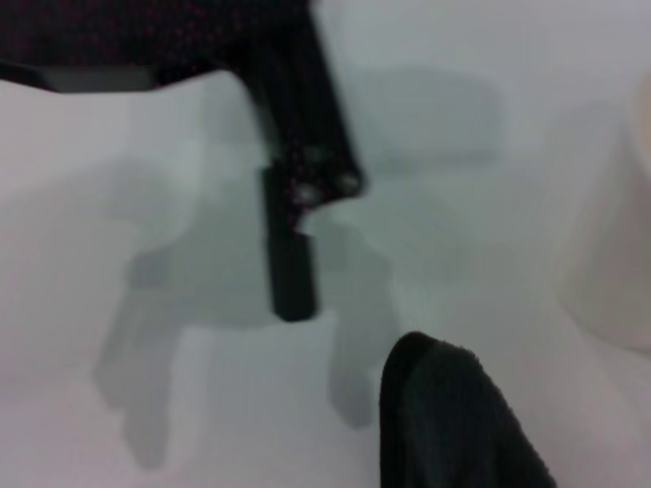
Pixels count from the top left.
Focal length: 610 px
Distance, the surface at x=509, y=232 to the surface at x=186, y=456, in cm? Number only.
15.2
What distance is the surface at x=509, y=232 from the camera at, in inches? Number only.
10.1
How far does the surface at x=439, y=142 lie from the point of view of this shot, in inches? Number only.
10.7
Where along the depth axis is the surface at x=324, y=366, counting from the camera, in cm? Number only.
22.3
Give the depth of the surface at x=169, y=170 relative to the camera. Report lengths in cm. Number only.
25.8
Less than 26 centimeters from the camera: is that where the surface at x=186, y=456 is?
Yes.
